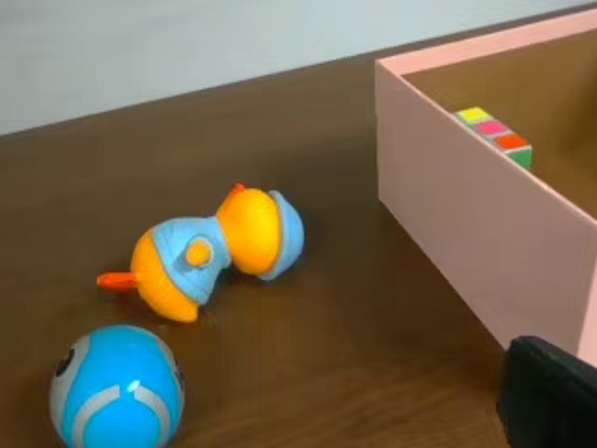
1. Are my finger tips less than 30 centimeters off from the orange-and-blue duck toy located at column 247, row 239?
yes
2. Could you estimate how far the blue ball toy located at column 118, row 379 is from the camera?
25.1 centimeters
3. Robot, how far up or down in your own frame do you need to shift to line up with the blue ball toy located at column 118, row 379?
down 12.1 centimeters
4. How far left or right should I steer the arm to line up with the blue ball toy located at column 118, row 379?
left 4.0 centimeters
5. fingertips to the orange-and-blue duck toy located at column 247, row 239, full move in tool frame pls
right 1.7 centimeters, then down 12.2 centimeters, then forward 22.0 centimeters
